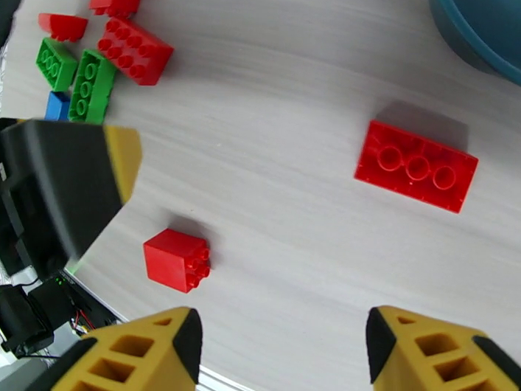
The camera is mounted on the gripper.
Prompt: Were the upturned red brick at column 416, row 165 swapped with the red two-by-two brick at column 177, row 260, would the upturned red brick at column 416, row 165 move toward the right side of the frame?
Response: No

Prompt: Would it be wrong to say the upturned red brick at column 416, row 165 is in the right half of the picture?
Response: No

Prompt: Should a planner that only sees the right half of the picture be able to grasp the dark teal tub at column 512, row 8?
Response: Yes

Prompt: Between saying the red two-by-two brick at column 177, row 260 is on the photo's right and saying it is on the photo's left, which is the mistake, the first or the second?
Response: The first

